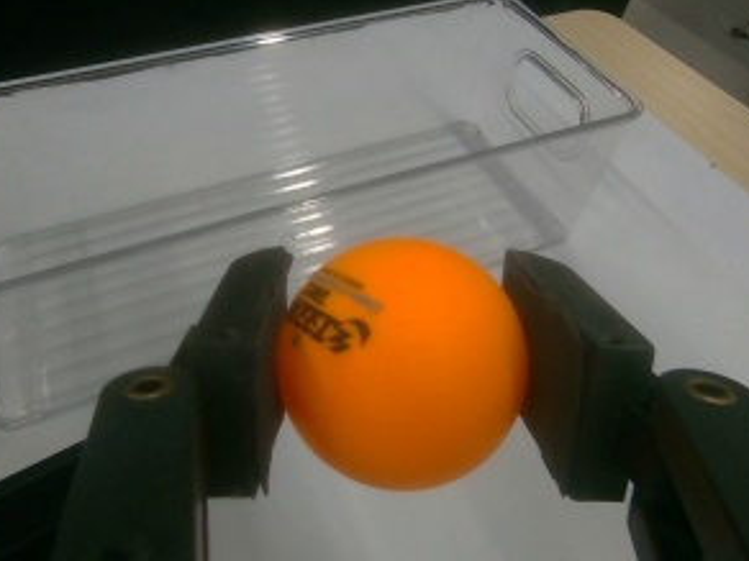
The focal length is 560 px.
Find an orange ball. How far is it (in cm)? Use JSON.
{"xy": [401, 357], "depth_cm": 6.3}
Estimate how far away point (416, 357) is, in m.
0.06
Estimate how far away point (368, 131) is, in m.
0.29
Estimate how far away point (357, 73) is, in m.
0.26
